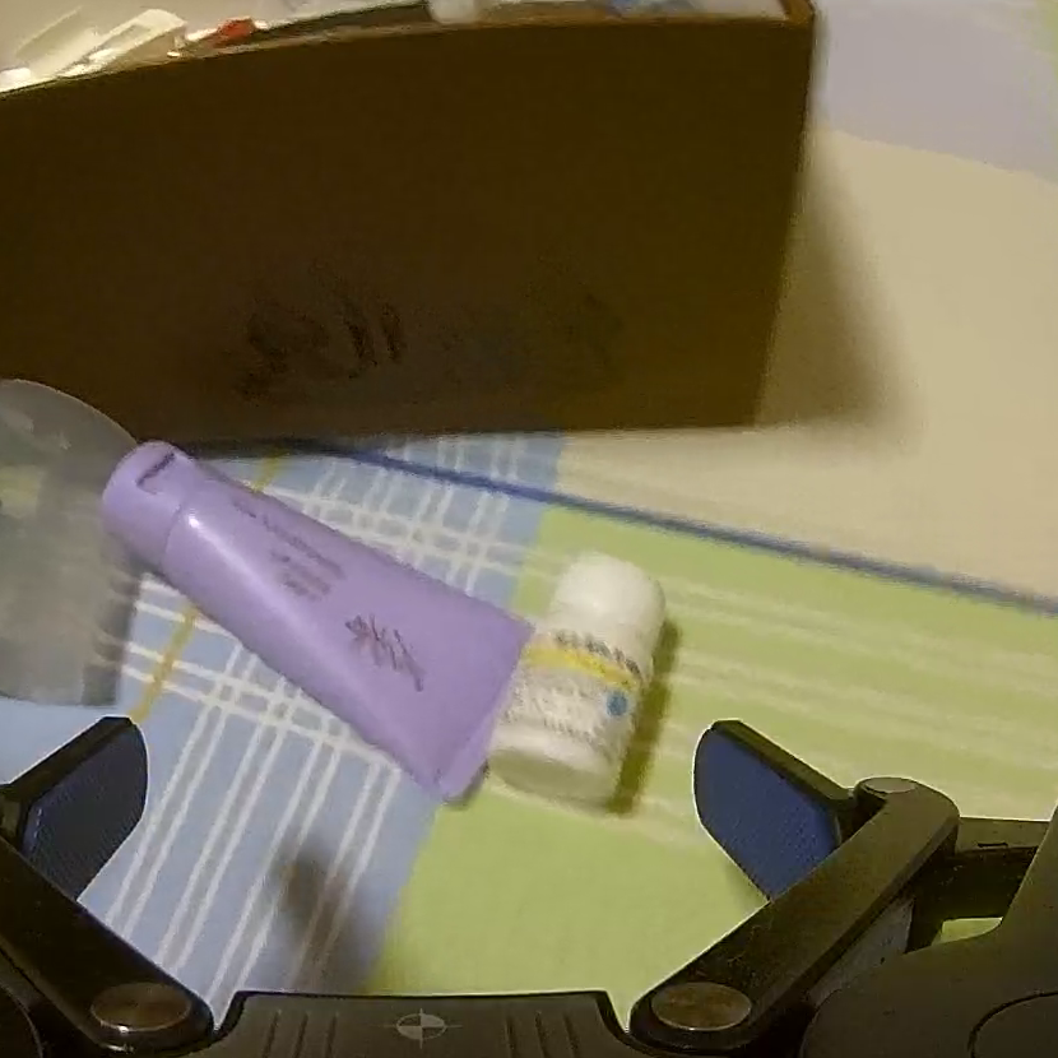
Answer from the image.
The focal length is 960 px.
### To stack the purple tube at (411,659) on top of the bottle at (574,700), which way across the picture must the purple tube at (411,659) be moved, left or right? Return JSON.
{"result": "right"}

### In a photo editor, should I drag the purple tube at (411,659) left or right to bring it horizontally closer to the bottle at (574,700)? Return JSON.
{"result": "right"}

